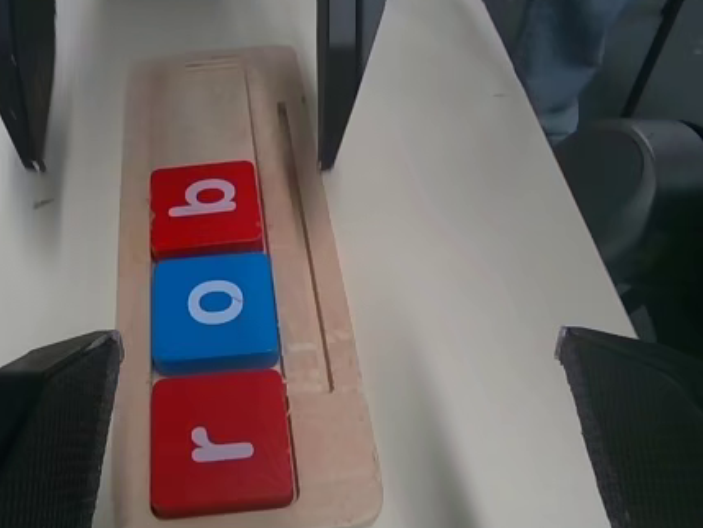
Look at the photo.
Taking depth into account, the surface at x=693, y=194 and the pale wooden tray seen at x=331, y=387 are 26.8 cm apart.
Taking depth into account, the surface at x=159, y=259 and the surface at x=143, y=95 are 7.1 cm apart.
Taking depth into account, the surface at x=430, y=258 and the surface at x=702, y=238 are 21.6 cm apart.
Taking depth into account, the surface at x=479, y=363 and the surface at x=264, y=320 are 5.2 cm apart.
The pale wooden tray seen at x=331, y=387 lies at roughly 14.6 cm from the camera.
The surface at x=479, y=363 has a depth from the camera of 15.7 cm.
